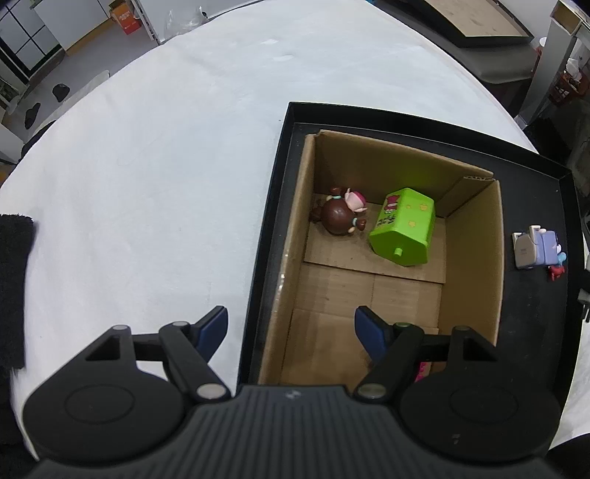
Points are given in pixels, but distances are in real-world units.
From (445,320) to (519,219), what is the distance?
0.162 meters

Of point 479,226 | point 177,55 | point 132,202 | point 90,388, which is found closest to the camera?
point 90,388

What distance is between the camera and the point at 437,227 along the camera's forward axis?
0.753 ft

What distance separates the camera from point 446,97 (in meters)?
0.282

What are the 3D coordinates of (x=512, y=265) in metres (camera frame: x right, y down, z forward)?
(0.234, 0.022, 0.222)

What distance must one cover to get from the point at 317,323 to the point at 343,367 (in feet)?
0.144

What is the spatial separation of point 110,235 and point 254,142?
201 mm

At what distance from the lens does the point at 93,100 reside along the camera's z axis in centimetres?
35.9

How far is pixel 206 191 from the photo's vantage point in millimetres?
273

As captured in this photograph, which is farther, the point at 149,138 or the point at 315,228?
the point at 149,138

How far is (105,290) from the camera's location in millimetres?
253

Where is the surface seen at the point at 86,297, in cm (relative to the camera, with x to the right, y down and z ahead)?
(-24.2, 6.1, 25.4)

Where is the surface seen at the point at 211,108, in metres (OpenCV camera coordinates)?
(-0.103, -0.175, 0.309)

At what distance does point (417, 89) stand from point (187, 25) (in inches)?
45.80

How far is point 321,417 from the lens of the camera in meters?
0.051

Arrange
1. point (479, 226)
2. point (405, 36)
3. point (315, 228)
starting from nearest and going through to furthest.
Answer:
point (479, 226) < point (315, 228) < point (405, 36)

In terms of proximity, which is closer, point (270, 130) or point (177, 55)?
point (270, 130)

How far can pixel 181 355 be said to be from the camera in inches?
2.97

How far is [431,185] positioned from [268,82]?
0.248 meters

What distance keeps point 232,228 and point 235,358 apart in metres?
0.120

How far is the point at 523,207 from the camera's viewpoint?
0.233 meters

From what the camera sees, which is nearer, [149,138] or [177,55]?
[149,138]

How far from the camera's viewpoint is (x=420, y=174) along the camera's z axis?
0.181 meters
